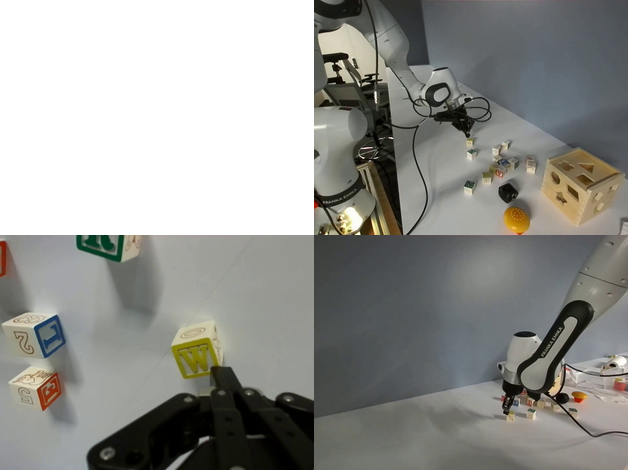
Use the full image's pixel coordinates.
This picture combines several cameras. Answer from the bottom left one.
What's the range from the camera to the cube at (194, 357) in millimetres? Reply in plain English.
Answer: 169 millimeters.
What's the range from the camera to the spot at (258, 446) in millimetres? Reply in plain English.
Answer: 88 millimeters.
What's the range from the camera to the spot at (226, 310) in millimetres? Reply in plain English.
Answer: 182 millimeters.
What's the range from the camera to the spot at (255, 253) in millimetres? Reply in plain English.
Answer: 157 millimeters.
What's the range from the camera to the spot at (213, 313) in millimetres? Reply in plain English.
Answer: 186 millimeters.
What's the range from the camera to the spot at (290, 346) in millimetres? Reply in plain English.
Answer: 180 millimeters.
